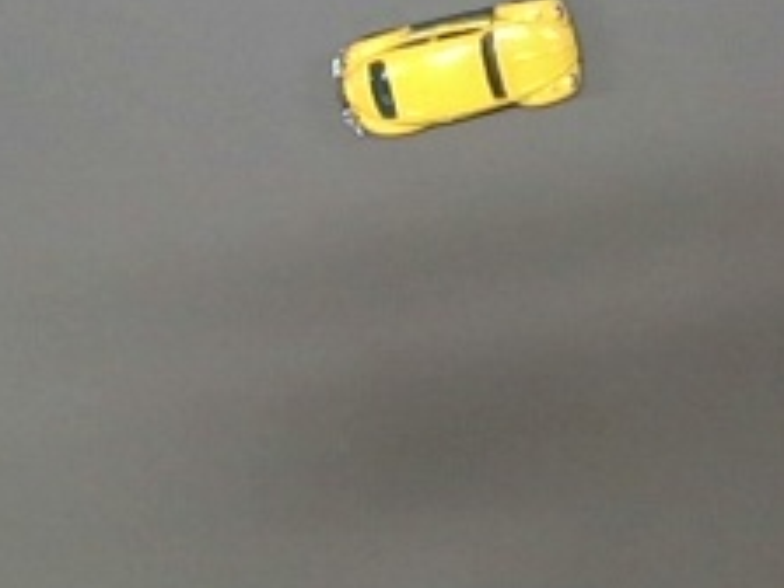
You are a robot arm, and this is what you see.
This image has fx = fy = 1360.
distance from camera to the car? 0.59 m
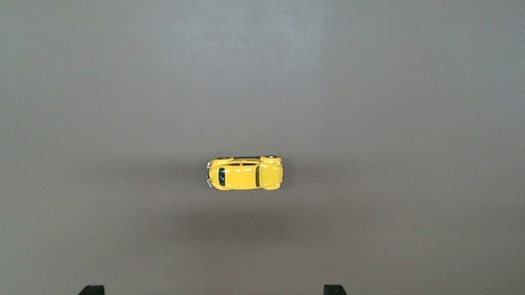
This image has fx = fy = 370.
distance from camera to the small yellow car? 0.51 m
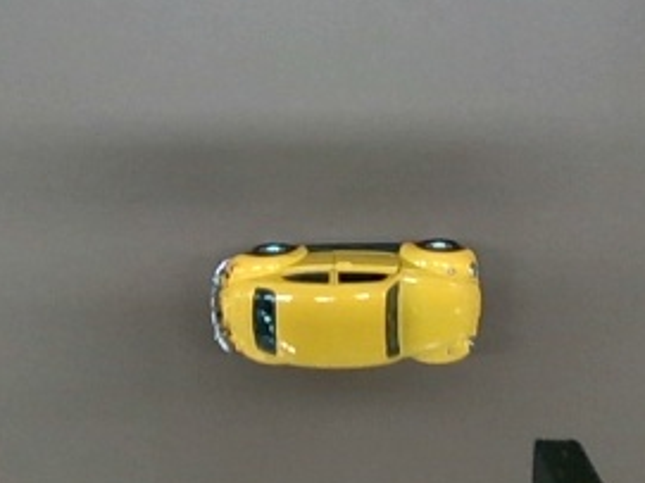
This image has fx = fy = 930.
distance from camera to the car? 0.35 m
